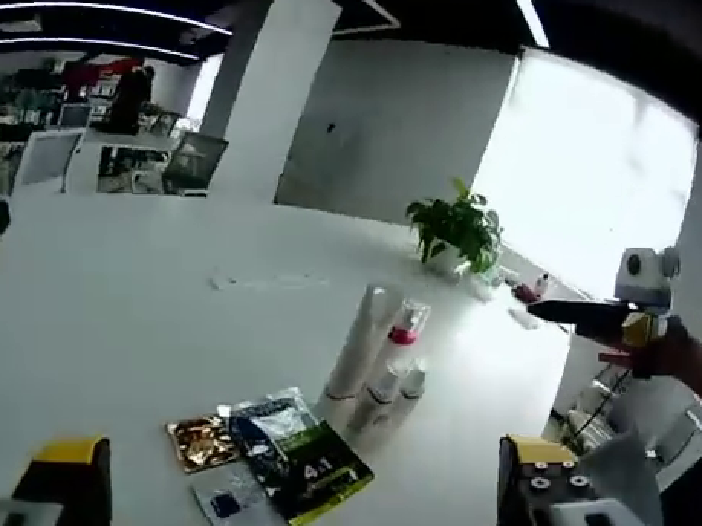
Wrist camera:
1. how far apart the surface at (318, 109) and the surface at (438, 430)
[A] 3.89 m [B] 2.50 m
[A]
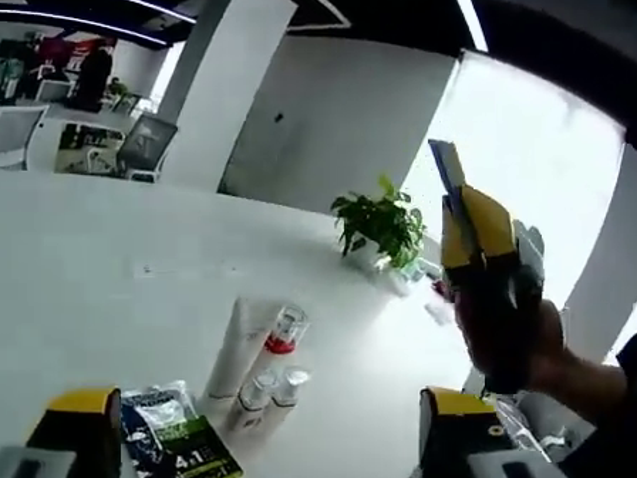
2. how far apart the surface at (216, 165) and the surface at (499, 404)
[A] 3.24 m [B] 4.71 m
[A]
